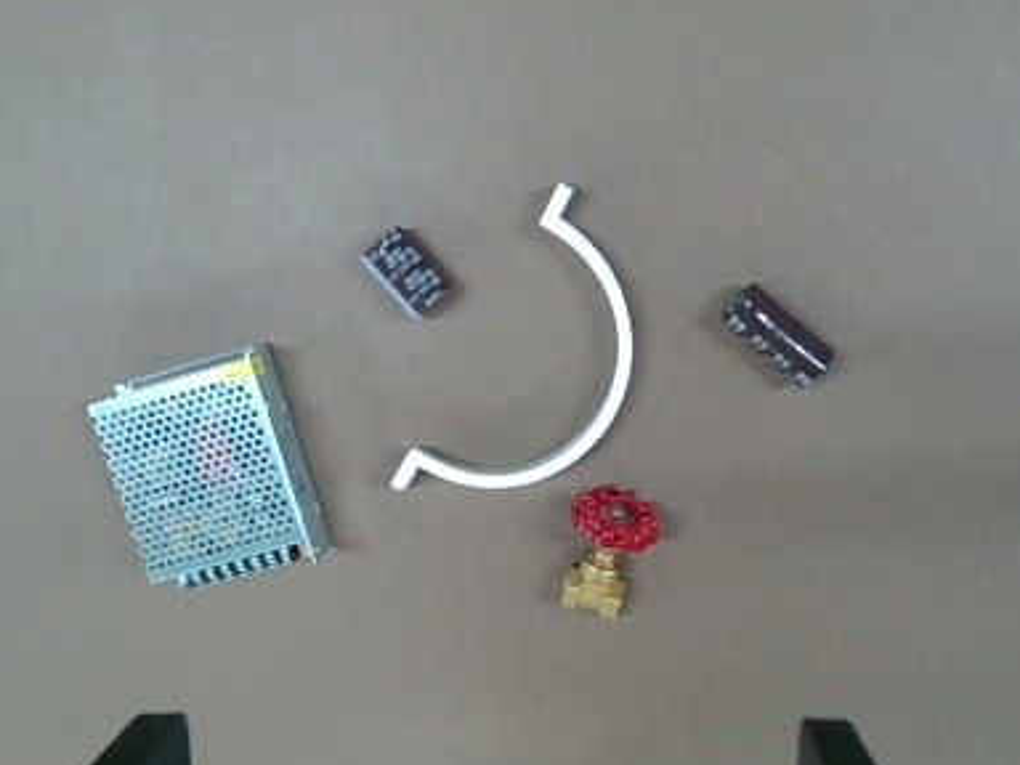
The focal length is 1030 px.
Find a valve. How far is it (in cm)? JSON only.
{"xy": [617, 521], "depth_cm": 58.7}
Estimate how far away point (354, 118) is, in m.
0.589
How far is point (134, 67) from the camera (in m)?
0.590
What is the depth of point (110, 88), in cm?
59.2
